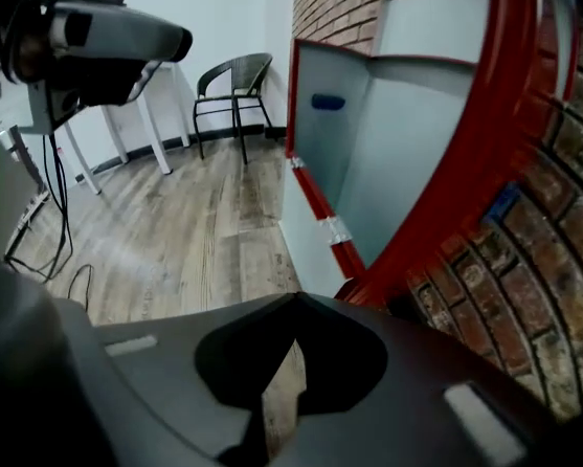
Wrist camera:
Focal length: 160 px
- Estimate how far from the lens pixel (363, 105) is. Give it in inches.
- 10.7 inches
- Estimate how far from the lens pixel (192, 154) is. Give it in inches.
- 41.2 inches
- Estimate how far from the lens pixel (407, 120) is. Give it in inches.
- 7.4 inches
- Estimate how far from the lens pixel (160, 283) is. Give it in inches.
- 17.2 inches
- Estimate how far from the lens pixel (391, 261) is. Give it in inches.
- 3.8 inches
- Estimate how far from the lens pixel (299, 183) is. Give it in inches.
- 9.2 inches
